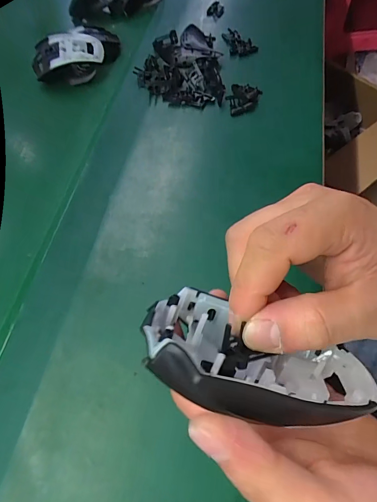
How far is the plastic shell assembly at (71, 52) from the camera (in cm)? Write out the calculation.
Edge pixels: (32, 69), (120, 43)
Real span ≈ 14.0 cm
Span in pixels = √((120 − 32)² + (69 − 43)²) = 92 px
Focal length ≈ 340 px
Distance = focal length × real span ÷ span in pixels = 340 × 14.0 ÷ 92 = 51.7 cm
